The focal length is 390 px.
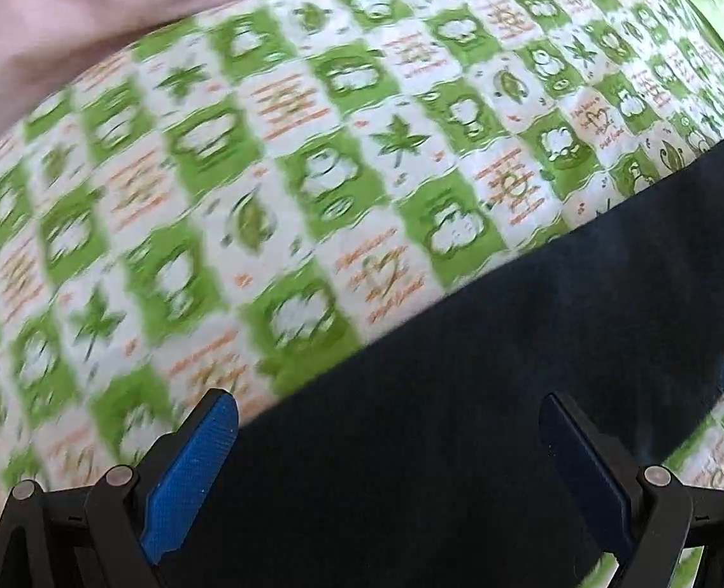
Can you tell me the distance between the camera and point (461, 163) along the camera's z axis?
18.0 cm

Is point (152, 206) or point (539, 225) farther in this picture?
point (539, 225)

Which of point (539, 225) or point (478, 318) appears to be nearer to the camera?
point (478, 318)

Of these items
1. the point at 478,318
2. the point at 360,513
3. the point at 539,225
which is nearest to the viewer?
the point at 360,513

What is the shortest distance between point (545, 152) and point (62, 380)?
10.38 inches

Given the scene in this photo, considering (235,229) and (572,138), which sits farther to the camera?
(572,138)

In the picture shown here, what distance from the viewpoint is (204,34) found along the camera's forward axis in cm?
17.1

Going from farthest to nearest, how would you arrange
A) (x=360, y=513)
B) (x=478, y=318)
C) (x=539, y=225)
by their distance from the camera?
1. (x=539, y=225)
2. (x=478, y=318)
3. (x=360, y=513)

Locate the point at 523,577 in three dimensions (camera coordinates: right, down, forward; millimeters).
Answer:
(61, 113, 115)

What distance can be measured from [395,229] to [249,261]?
64mm

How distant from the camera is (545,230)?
0.176 m

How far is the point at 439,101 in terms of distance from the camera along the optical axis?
0.186 meters

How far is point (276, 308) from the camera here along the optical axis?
15.7 centimetres

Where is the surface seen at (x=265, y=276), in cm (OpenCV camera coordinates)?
(-4.0, -0.7, 15.9)

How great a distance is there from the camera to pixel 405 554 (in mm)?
124

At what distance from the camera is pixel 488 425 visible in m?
0.139

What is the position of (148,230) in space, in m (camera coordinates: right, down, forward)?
(-0.095, -0.027, 0.154)

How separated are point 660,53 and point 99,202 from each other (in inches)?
15.94

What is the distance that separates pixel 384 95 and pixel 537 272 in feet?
0.378

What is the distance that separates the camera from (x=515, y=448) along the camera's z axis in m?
0.136

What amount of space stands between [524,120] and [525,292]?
0.103 m

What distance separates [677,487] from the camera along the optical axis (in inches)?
2.20
